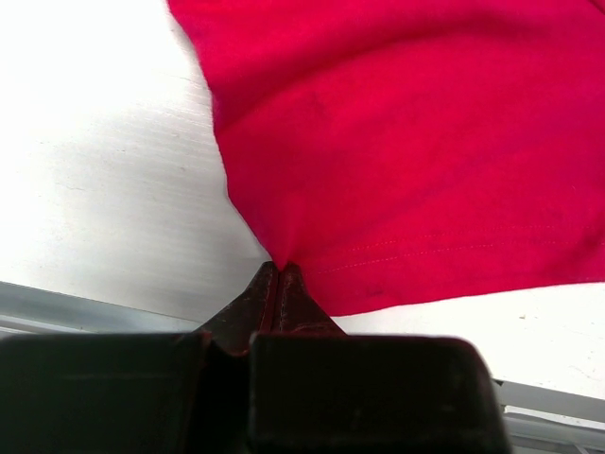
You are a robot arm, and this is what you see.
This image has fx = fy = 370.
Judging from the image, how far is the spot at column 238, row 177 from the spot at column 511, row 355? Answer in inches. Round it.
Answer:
approximately 6 in
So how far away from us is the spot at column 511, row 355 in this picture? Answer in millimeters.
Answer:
approximately 178 mm
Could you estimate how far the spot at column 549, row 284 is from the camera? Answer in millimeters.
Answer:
approximately 160 mm
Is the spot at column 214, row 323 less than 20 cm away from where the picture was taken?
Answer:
yes
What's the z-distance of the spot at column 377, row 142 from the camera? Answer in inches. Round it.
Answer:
approximately 5 in
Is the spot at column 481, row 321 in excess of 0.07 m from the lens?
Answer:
yes
